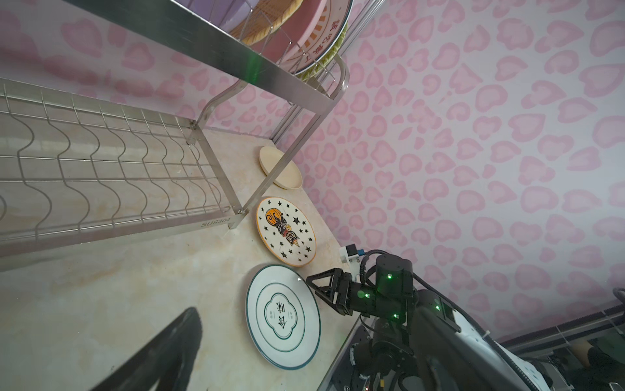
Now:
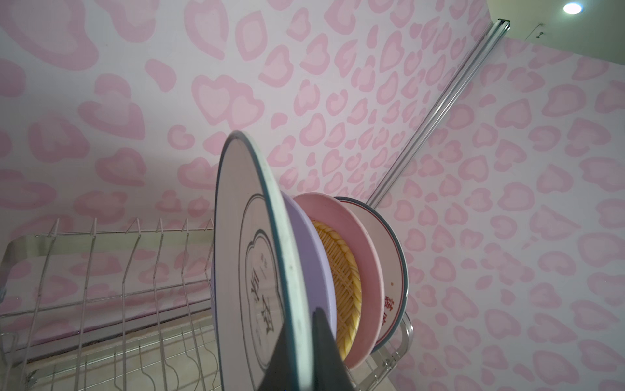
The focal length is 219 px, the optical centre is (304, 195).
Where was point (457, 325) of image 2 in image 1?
[379, 171]
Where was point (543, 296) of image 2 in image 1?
[443, 138]
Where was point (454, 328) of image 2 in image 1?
[377, 173]
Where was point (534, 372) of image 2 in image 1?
[422, 194]
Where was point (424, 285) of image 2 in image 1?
[360, 142]
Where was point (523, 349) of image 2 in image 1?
[420, 179]
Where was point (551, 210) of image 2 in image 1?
[468, 67]
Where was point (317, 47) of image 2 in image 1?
out of view
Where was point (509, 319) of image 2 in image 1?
[416, 159]
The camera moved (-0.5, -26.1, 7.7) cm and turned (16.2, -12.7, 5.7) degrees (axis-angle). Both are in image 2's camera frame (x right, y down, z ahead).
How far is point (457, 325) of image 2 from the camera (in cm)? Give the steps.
Match in image 1: (379, 171)
Lens distortion: small, but non-square pixels can throw off triangulation
Estimated depth ≈ 64.0 cm
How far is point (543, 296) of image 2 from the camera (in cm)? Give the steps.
Match in image 1: (443, 138)
Lens distortion: small, but non-square pixels can throw off triangulation
Estimated depth ≈ 52.6 cm
